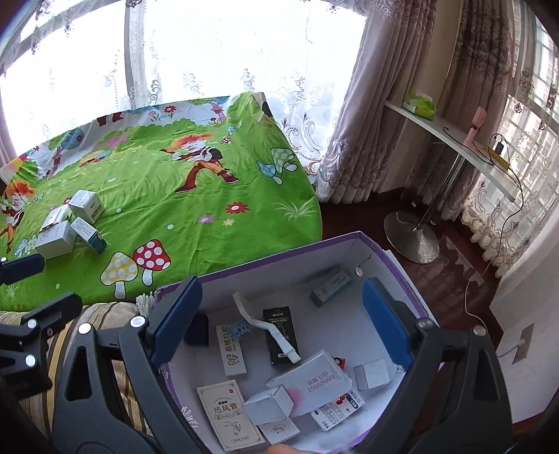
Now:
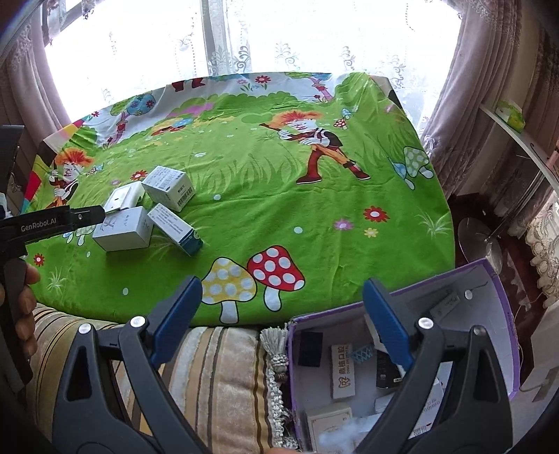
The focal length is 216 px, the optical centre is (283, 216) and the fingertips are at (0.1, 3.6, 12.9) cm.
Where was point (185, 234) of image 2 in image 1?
[91, 235]
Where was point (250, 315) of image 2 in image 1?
[132, 290]
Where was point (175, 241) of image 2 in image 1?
[88, 243]
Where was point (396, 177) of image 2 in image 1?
[260, 176]
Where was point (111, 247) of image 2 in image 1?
[49, 255]
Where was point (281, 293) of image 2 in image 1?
[154, 273]
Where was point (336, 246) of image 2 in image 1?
[197, 235]
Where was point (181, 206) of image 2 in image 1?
[94, 219]
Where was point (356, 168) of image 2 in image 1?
[227, 175]
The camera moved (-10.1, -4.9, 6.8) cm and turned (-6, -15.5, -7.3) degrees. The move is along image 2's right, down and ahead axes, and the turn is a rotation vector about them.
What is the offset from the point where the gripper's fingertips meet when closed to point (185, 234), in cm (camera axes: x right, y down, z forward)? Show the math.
Match in image 1: (91, 235)
Lens distortion: too large to triangulate
Depth ≈ 21.1 cm
Right of the camera ≈ -10.4 cm
Down from the camera ≈ 1.9 cm
Offset = (right, down, depth) - fingertips = (-10.4, 1.9, 21.1) - (0.1, 3.6, 12.9) = (-10.5, -1.7, 8.2) cm
Would the fingertips close on that exact spot? no
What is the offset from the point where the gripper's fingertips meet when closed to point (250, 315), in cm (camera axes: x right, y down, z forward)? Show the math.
Match in image 1: (132, 290)
Lens distortion: too large to triangulate
Depth ≈ 19.2 cm
Right of the camera ≈ -3.2 cm
Down from the camera ≈ 9.6 cm
Offset = (right, down, depth) - fingertips = (-3.2, 9.6, 19.2) - (0.1, 3.6, 12.9) = (-3.3, 6.0, 6.3) cm
Would the fingertips close on that exact spot? no
